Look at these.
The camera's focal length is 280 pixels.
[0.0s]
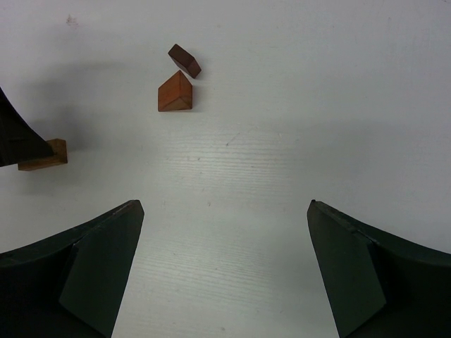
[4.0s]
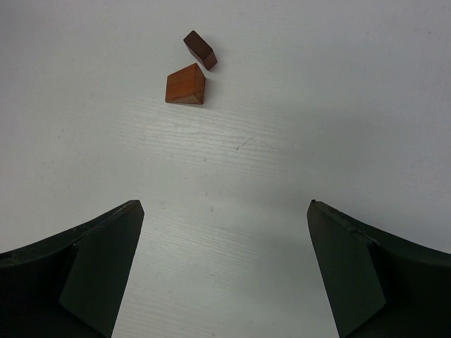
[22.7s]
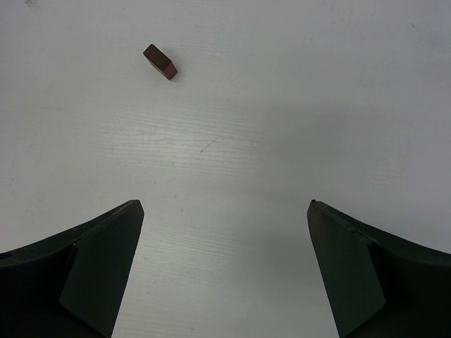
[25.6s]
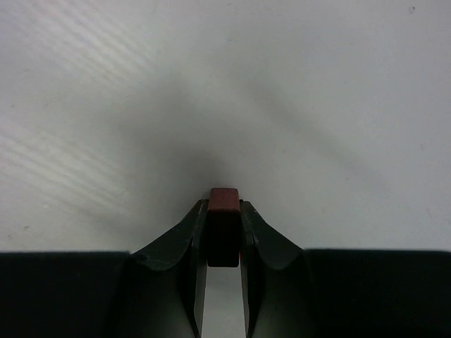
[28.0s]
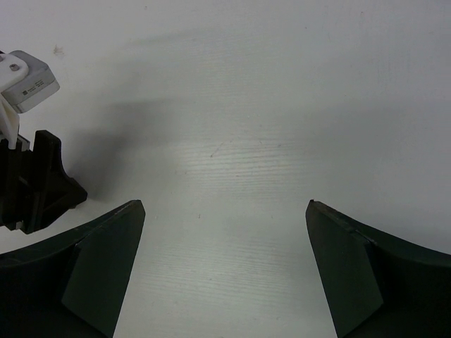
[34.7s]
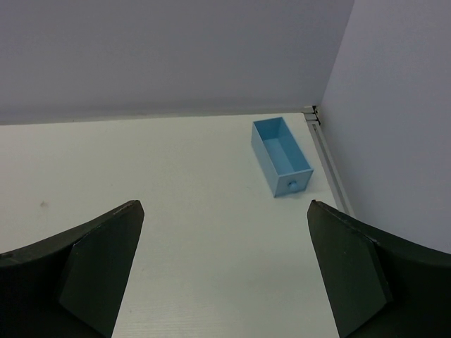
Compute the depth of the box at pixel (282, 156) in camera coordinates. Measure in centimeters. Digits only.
64.0
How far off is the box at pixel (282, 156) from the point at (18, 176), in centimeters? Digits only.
60.1
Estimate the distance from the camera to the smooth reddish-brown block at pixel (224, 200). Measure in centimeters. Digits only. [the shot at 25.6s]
13.4
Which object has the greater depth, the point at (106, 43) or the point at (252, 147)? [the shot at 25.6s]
point at (252, 147)
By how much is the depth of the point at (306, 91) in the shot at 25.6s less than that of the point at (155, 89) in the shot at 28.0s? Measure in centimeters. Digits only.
18.3
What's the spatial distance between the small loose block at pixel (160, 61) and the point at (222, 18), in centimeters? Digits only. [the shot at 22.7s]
9.1
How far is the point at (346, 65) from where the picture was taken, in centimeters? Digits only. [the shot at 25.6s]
15.4
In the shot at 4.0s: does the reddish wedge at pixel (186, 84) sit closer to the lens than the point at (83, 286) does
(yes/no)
No.
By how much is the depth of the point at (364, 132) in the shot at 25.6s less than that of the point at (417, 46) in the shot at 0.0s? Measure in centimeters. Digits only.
11.1
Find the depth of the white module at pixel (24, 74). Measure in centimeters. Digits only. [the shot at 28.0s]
20.9
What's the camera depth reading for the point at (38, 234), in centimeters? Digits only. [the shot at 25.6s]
13.2
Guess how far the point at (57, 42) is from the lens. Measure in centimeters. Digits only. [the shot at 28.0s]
38.1
